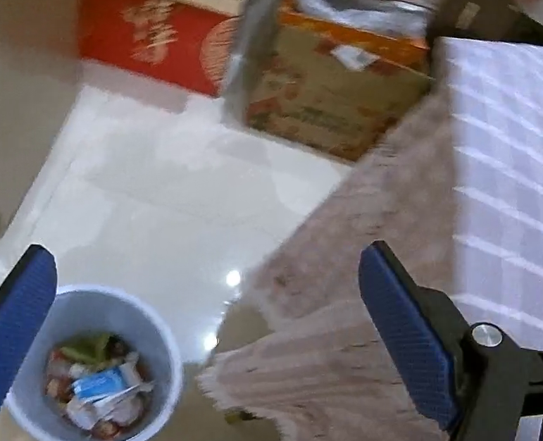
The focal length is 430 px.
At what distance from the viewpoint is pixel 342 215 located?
0.382 metres

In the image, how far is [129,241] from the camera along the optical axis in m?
0.903

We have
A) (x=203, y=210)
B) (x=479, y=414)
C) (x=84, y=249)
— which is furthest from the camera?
(x=203, y=210)

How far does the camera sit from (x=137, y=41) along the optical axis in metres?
1.023

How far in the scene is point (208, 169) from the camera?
1.051m

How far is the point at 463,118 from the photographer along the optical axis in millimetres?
263

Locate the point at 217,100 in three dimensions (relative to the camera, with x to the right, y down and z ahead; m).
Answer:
(-0.149, -0.333, 1.171)

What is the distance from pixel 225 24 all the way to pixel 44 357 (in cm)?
82.9

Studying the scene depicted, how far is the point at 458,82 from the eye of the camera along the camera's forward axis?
286mm

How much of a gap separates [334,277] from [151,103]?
86.7cm

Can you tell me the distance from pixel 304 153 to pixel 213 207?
311mm

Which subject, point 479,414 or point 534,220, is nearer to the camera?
point 479,414

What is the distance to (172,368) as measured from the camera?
1.838 ft

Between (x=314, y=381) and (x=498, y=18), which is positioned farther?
(x=498, y=18)

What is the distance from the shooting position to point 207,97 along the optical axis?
116.3 centimetres

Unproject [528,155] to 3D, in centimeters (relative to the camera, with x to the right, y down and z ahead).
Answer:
(18.4, -3.6, 26.8)

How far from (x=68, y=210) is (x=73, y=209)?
1.2 cm

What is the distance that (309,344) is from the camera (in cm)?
32.3

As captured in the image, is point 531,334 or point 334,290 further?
point 334,290

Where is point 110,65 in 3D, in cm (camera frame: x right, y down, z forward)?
(-45.1, -42.9, 111.0)

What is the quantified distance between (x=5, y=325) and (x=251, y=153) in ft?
3.441

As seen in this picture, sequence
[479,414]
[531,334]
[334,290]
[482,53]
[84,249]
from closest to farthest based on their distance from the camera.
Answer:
[479,414] → [531,334] → [482,53] → [334,290] → [84,249]

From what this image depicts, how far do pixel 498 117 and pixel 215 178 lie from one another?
2.700ft
